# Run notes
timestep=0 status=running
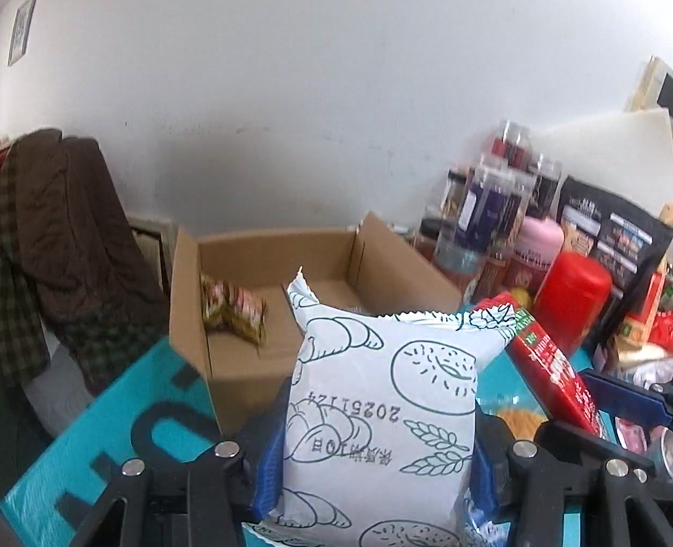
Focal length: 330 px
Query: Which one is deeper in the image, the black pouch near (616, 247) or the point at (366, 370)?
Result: black pouch near (616, 247)
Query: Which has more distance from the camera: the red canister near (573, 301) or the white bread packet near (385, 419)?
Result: red canister
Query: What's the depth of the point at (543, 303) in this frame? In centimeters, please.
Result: 41.6
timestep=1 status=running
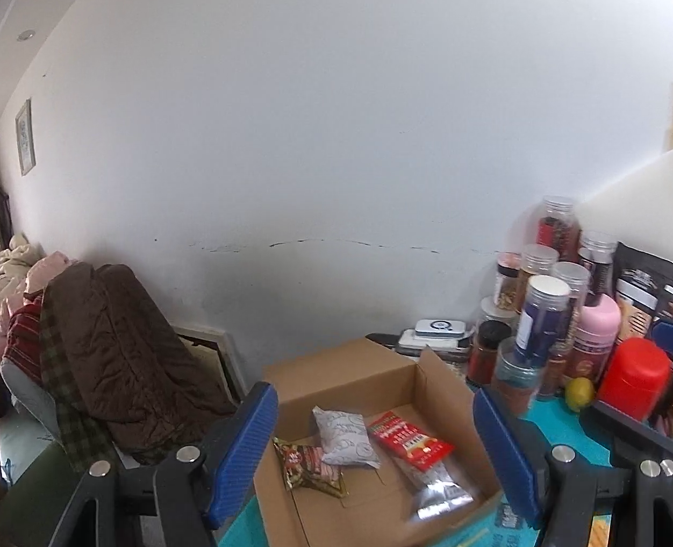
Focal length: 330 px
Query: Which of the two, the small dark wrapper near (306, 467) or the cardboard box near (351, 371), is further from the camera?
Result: cardboard box
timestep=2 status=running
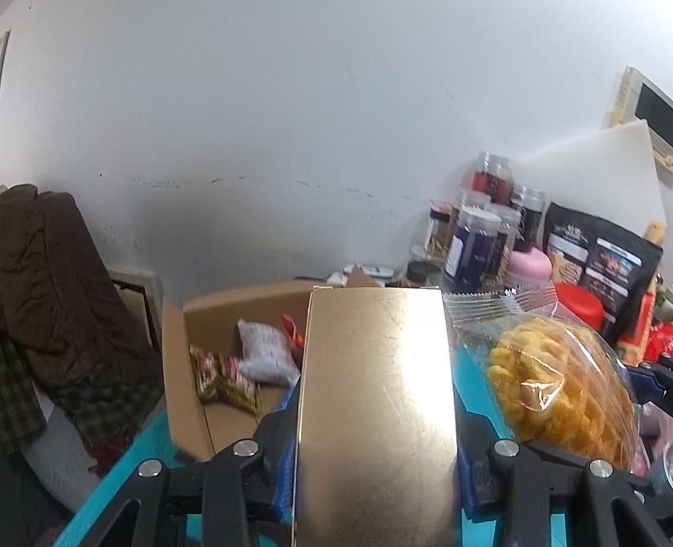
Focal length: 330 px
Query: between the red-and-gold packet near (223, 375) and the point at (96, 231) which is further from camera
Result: point at (96, 231)
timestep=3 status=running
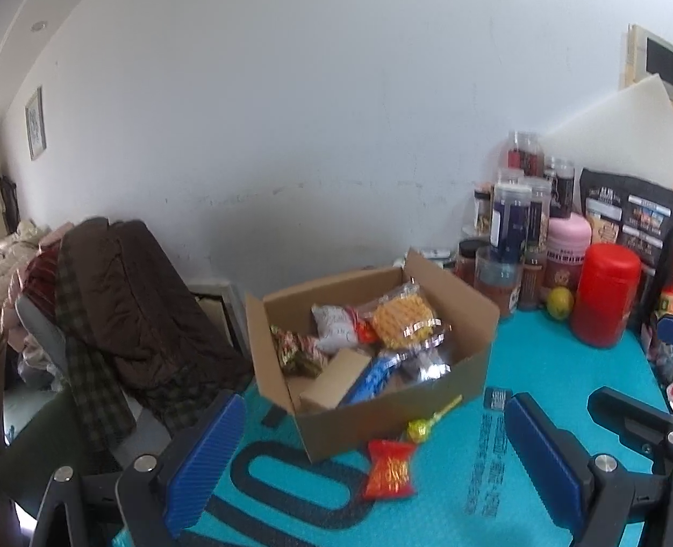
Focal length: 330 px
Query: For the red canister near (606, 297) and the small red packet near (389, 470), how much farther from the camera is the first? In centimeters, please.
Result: 8.1
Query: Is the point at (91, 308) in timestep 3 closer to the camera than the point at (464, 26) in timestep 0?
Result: no
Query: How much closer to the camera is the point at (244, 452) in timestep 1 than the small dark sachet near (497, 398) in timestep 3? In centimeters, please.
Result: 27.7
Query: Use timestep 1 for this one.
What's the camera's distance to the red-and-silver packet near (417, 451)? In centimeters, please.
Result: 36.7
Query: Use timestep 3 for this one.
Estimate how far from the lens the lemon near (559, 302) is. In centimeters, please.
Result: 45.7
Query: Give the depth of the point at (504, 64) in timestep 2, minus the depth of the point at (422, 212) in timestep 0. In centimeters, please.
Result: -19.0
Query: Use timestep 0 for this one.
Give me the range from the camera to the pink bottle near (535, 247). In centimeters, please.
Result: 46.1
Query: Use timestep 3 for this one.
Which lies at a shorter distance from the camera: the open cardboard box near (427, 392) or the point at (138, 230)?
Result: open cardboard box near (427, 392)
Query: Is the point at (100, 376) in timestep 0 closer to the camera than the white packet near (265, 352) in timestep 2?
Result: no
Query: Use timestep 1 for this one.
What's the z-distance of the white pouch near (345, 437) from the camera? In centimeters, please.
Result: 38.0
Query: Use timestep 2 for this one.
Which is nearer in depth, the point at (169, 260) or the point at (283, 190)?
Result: point at (283, 190)
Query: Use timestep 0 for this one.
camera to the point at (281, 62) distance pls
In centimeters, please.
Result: 57.9
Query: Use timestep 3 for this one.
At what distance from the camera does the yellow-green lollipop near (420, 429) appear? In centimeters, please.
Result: 31.7
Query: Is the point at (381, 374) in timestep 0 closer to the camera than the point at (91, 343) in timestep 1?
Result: yes
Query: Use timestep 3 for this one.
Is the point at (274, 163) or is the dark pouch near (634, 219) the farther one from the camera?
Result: point at (274, 163)
